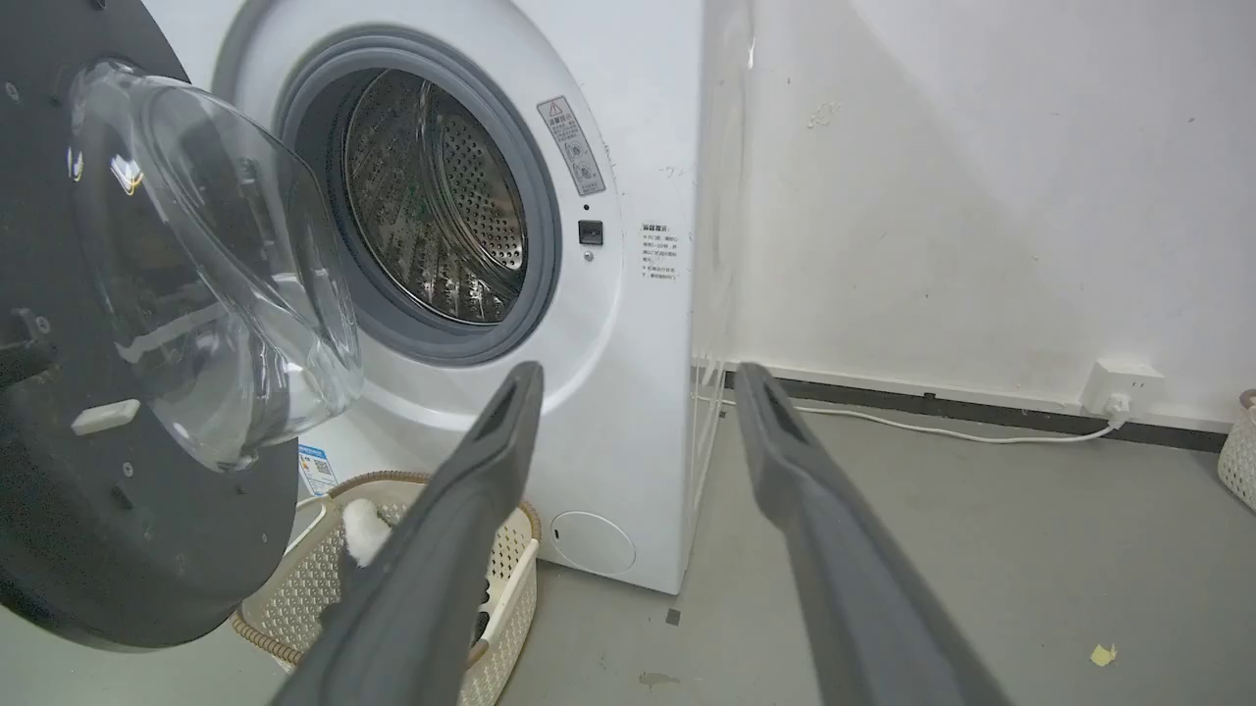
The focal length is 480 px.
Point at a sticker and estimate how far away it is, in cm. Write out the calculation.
Pixel: (555, 111)
Edges: (550, 99), (595, 192)
Apparent span = √((595 - 550)² + (192 - 99)²) = 103 px
Actual span ≈ 8.1 cm
Distance = focal length · actual span / apparent span = 480 · 8.1 / 103 = 37.7 cm
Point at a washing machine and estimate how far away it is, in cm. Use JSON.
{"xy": [516, 130], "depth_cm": 40.7}
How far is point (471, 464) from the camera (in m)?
0.082
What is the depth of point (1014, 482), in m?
0.778
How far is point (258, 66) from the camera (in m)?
0.461
